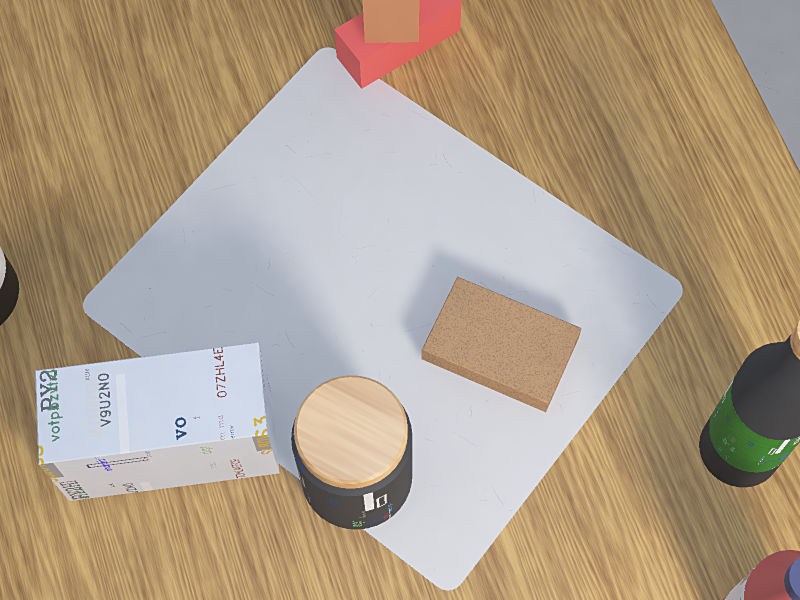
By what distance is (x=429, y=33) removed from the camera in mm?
1163

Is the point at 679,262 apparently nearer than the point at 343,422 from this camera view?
No

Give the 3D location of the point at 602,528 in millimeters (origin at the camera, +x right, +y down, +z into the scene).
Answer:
(146, 165, 1027)

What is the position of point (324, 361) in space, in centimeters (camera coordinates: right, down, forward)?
(-5.7, 4.7, 107.7)

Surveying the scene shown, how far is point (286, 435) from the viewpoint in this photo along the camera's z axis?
105.4 cm

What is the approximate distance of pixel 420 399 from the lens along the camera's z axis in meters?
1.064

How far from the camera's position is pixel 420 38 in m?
1.161

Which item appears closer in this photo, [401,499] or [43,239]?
[401,499]

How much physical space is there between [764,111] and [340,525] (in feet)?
1.591

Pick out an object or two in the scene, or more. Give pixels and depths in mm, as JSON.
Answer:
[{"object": "block", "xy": [397, 54], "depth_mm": 1159}]

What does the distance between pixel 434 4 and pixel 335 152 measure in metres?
0.145

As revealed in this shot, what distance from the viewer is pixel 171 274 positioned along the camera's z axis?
110.6 centimetres

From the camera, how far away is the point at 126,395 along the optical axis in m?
0.967

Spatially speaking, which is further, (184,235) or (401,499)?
(184,235)

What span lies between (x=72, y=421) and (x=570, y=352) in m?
0.362

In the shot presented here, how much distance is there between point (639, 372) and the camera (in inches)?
42.24

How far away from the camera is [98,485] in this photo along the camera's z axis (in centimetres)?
101.0

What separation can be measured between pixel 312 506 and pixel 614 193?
349 millimetres
